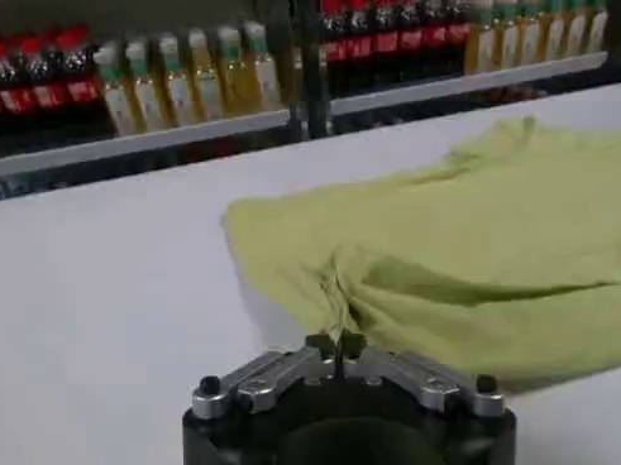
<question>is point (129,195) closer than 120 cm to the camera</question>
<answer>Yes.</answer>
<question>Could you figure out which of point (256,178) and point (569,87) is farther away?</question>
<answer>Point (569,87).</answer>
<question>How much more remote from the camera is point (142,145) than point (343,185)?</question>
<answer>57.1 cm.</answer>
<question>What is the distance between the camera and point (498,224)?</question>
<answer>36.6 cm.</answer>
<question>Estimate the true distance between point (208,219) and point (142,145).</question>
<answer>70.7 cm.</answer>
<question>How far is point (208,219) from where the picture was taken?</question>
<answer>43.0 cm.</answer>
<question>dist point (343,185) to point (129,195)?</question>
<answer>26.2 cm.</answer>
